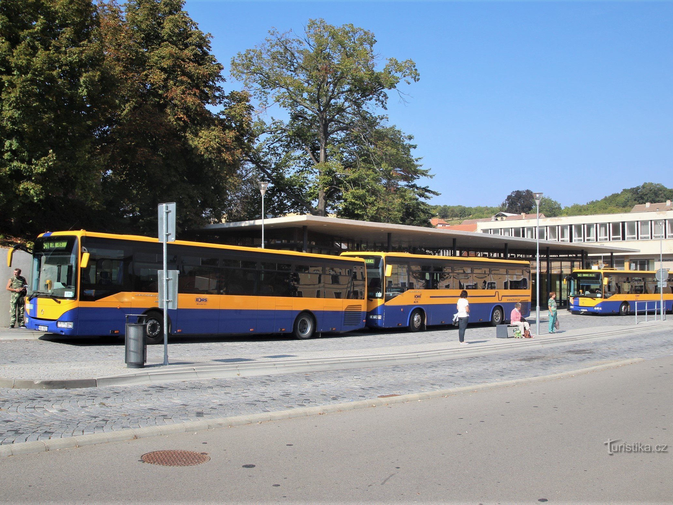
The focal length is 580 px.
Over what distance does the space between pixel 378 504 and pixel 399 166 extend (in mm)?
41425

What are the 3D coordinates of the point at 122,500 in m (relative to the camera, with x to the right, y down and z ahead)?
(-1.80, 2.09, 4.94)

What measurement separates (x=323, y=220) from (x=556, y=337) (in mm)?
11403

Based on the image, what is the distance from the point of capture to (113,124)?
27264 millimetres

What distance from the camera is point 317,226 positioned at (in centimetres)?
2940

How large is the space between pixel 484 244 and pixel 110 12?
95.7 feet

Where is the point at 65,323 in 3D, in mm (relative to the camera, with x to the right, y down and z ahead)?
(-7040, 1856, 15280)

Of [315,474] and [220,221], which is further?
[220,221]

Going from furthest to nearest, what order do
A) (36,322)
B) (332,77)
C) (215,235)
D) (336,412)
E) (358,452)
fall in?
(332,77) > (215,235) > (36,322) > (336,412) > (358,452)

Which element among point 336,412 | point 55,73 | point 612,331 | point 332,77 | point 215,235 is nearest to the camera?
point 336,412

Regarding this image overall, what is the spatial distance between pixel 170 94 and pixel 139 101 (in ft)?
4.72

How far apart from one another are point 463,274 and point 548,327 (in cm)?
534

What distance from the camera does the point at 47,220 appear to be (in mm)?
25953

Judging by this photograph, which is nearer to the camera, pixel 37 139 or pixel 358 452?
pixel 358 452

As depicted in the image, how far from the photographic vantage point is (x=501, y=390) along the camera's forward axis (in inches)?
437

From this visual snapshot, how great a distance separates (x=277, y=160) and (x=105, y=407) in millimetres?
35209

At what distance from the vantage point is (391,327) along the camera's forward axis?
25425 millimetres

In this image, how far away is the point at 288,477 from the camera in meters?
5.63

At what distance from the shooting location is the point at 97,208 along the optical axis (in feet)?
77.9

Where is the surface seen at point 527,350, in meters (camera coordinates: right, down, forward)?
(6.32, 3.25, 19.14)

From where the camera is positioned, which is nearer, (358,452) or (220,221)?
(358,452)

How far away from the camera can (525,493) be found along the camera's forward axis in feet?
17.4

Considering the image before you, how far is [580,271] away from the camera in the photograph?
38.2m
